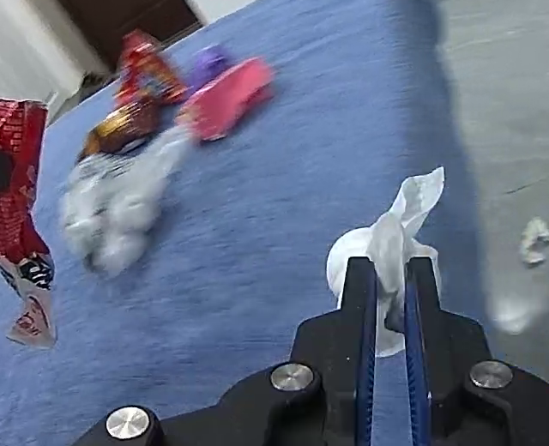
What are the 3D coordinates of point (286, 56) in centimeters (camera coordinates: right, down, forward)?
(0.7, -13.6, 41.9)

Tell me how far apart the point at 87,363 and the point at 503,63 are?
1.035m

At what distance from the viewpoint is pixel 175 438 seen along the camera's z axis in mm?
79

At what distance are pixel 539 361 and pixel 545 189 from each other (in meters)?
0.302

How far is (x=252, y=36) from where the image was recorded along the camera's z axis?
49.7 centimetres

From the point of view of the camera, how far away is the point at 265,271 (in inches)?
10.33

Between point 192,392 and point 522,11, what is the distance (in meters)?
1.222

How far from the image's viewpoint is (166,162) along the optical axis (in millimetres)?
345

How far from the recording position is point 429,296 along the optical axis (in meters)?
0.105

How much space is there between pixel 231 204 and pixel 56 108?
2597 mm

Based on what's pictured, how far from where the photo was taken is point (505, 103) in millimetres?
942

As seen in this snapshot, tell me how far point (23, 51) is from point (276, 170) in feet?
8.590

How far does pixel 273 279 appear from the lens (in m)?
0.255

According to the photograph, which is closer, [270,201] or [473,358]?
[473,358]

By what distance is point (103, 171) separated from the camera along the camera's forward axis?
1.125 feet

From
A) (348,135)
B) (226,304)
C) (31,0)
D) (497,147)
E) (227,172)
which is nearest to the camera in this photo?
(226,304)

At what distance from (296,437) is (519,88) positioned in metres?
1.033

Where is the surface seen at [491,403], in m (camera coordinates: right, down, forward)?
(0.032, 0.029, 0.073)

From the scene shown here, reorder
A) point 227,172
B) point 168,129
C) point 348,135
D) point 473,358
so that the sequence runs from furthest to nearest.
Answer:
point 168,129 → point 227,172 → point 348,135 → point 473,358

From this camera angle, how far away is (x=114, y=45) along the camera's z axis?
2672 mm

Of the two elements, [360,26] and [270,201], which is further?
[360,26]

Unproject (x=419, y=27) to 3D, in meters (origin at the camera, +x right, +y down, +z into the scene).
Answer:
(0.113, -0.156, 0.387)

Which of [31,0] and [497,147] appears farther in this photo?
[31,0]
